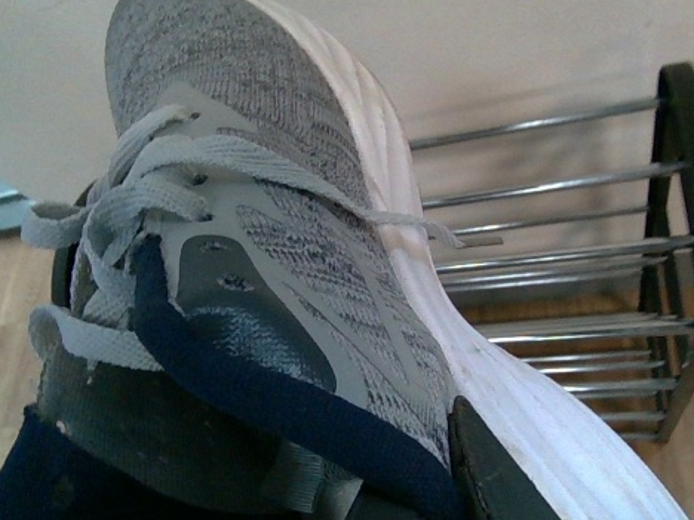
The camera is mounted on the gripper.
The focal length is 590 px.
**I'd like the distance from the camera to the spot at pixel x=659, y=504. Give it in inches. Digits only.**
4.7

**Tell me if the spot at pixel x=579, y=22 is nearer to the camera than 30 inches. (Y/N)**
Y

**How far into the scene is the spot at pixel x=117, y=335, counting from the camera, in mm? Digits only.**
110

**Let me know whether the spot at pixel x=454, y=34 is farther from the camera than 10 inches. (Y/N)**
Y

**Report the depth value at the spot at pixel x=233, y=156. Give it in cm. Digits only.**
12.1

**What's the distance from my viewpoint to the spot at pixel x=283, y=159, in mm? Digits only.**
125

